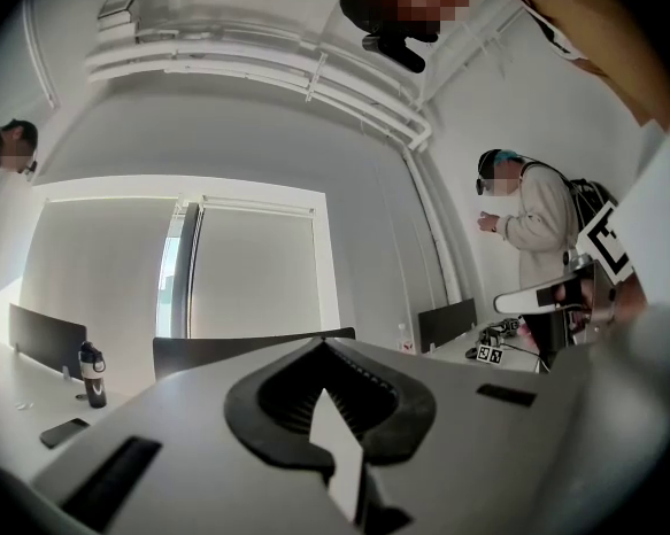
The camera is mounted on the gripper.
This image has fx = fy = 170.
Which one is more in the foreground, the spot at pixel (444, 133) or the spot at pixel (317, 238)?
the spot at pixel (317, 238)
Is it the spot at pixel (285, 133) or the spot at pixel (192, 229) that's farther from the camera?
the spot at pixel (285, 133)
What is the depth value of the spot at pixel (344, 119)?
1.468 m
Quick one: depth of the spot at pixel (312, 248)?
1.089 m
Say the depth of the spot at pixel (251, 294).
0.843 m
Length of the straight line joining the spot at pixel (317, 238) and the spot at pixel (312, 248)?
0.078 m
